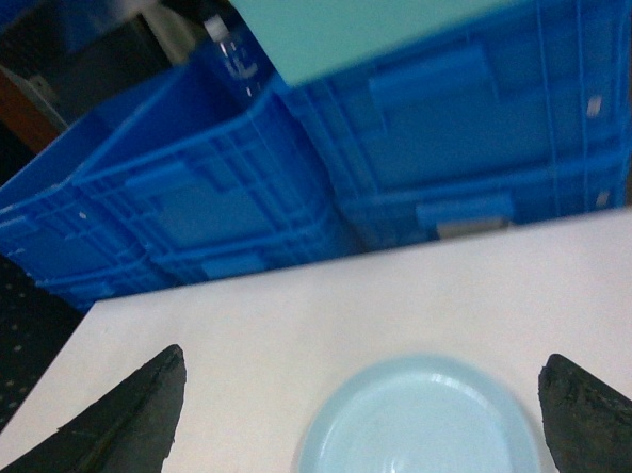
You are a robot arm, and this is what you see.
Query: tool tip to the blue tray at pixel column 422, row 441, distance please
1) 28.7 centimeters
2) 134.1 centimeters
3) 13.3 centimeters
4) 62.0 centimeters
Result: 1
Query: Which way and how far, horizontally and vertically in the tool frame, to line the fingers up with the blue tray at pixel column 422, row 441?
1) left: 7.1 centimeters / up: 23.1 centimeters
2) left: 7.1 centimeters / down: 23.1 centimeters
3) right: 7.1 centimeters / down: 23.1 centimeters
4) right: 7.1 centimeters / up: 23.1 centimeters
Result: 3
